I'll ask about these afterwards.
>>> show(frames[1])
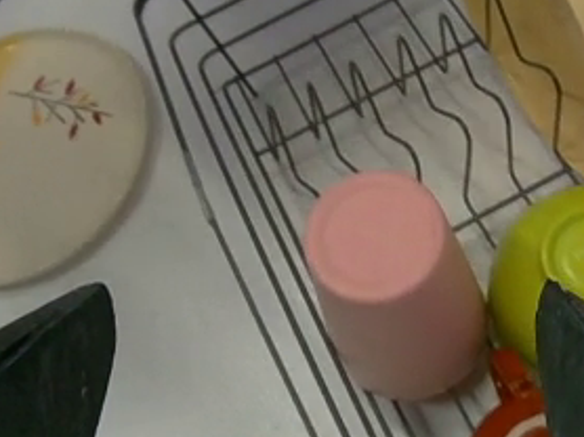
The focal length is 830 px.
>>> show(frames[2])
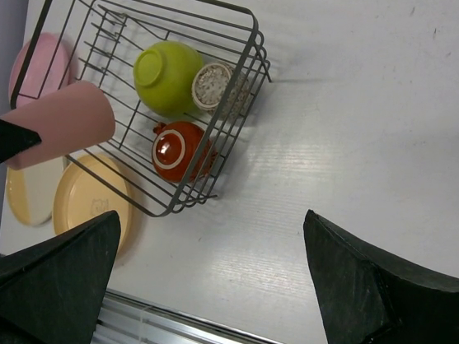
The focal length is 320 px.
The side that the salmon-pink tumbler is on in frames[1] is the right.
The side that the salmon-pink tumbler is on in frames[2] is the left.
